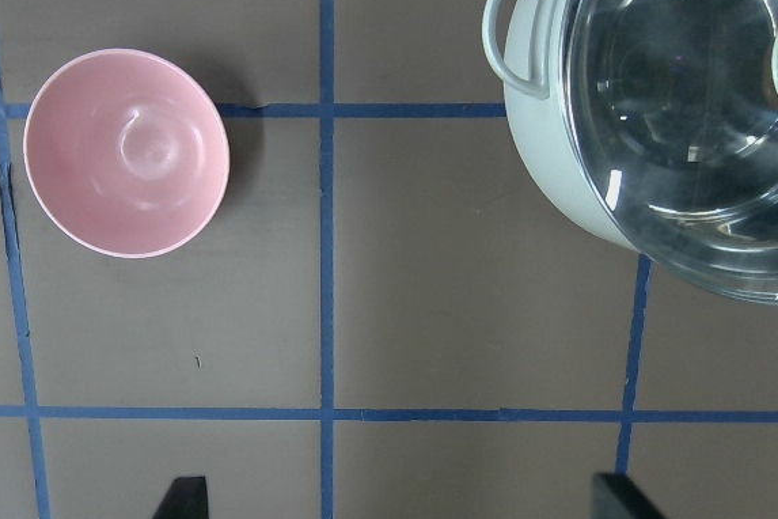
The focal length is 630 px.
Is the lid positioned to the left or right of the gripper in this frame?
Right.
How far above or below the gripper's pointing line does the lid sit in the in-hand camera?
0.159m up.
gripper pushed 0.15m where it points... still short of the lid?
Yes.
